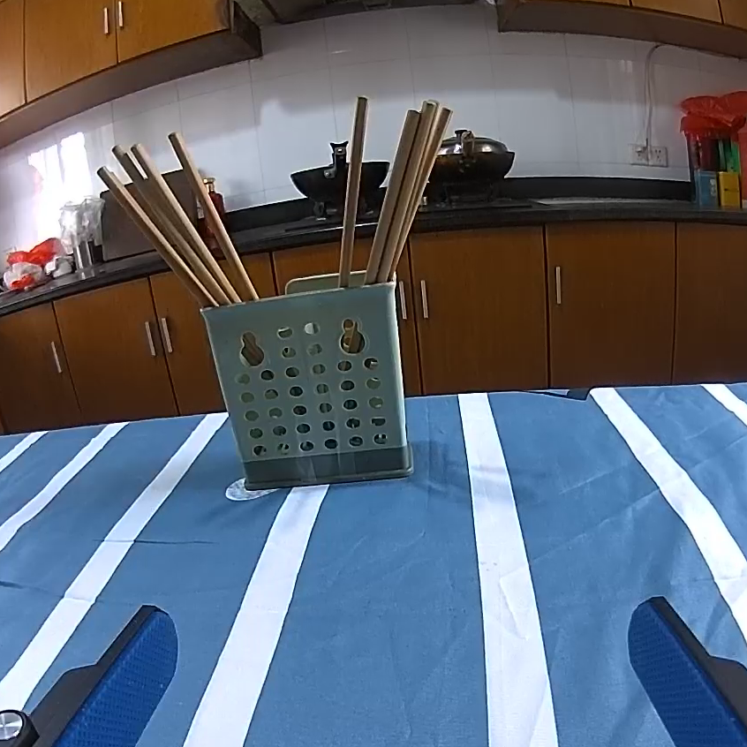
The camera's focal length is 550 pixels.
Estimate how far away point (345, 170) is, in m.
1.413
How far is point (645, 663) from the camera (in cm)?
10.3
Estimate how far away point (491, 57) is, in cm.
160.7
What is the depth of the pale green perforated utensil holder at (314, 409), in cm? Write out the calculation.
Actual size ≈ 12.7 cm
Edges: (221, 390), (400, 372)
Size in the image = sqrt((400 - 221)^2 + (390 - 372)^2) = 180 px
Distance = focal length * actual size / size in the image = 550 * 12.7 / 180 = 38.8 cm
